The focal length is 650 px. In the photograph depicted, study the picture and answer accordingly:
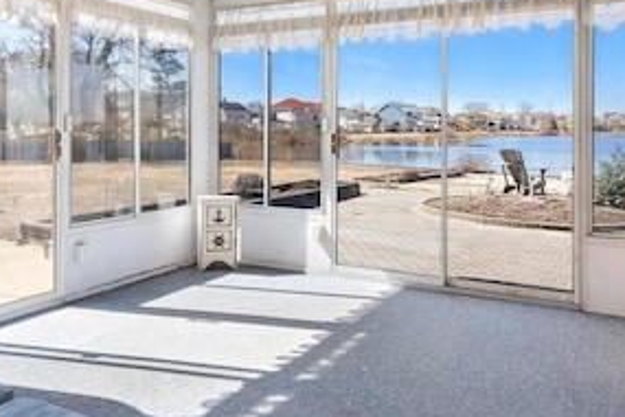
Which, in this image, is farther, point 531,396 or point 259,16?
point 259,16

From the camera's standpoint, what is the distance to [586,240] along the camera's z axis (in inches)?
187

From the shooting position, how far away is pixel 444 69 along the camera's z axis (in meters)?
5.13

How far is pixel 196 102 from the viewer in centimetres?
588

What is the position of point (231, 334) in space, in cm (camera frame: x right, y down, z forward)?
(-51, 74, 404)

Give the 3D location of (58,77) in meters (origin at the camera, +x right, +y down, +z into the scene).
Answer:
(-1.81, -0.93, 4.37)

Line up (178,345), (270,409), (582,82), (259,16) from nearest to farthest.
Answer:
(270,409) < (178,345) < (582,82) < (259,16)

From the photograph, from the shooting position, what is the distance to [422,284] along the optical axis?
526cm

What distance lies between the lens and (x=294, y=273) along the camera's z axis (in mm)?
5751

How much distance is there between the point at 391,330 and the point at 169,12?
3243mm

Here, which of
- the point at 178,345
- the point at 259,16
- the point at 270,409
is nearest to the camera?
the point at 270,409

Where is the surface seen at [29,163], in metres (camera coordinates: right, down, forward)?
(-1.93, -0.31, 4.24)

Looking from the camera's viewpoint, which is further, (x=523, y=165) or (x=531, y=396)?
(x=523, y=165)

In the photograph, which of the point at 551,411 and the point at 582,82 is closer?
the point at 551,411

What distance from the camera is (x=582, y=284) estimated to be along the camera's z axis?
15.6ft

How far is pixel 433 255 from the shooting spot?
5.61 m

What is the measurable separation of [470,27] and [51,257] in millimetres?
3497

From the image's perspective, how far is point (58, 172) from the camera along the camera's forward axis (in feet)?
14.6

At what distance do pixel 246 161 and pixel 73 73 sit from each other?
1922 millimetres

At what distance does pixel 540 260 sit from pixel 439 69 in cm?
183

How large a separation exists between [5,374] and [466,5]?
3.93 meters

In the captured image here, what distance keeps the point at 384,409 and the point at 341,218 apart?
2.69m

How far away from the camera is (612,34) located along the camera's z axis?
454cm
